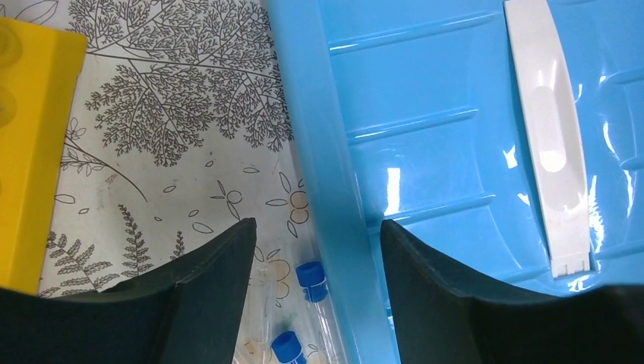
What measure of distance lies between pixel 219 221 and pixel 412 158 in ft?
0.32

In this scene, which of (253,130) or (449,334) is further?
(253,130)

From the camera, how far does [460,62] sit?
5.99 inches

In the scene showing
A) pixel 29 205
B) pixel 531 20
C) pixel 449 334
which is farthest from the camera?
pixel 531 20

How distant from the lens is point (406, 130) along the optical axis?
0.498 ft

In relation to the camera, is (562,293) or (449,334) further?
(562,293)

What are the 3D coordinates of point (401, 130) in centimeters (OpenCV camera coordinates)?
(3.6, -2.6, 15.2)

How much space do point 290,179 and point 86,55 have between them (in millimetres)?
106

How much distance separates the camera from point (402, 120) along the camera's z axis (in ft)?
0.50

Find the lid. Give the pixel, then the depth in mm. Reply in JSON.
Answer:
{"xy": [425, 114], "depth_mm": 152}

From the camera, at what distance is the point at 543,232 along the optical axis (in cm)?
15.9

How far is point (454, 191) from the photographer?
0.15 m

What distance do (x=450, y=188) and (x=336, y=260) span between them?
0.210 ft

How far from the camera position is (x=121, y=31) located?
0.478 feet

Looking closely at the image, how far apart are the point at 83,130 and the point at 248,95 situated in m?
0.07

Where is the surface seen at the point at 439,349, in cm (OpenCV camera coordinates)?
(2.8, 4.0, 7.9)

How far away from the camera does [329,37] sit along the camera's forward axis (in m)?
0.15

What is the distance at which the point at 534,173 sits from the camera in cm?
15.5
